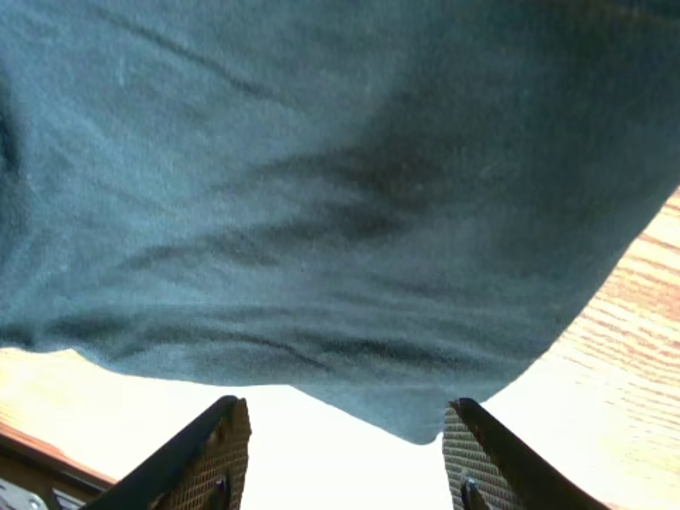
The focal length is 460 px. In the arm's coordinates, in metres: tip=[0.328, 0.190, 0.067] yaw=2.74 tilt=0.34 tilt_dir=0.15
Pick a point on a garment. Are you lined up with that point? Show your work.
Garment: pixel (318, 196)
Spot straight below the gripper: (407, 243)
Gap right in the picture ~ -0.032 m
Gap up in the picture ~ 0.011 m
Picture right, in the arm's axes = (cos(yaw), sin(yaw)) = (cos(2.74), sin(2.74)) = (-0.920, 0.391)
Picture up, in the arm's axes = (-sin(yaw), cos(yaw)) = (-0.391, -0.920)
Move = gap right * picture right + gap up * picture up = -0.032 * (-0.920, 0.391) + 0.011 * (-0.391, -0.920) = (0.025, -0.023) m
Target = tip + move = (0.328, 0.190) + (0.025, -0.023) = (0.353, 0.167) m
Distance to move = sqrt(0.025**2 + (-0.023)**2) = 0.034 m
Lined up (within 0.02 m)? 0.034 >= 0.02, so no
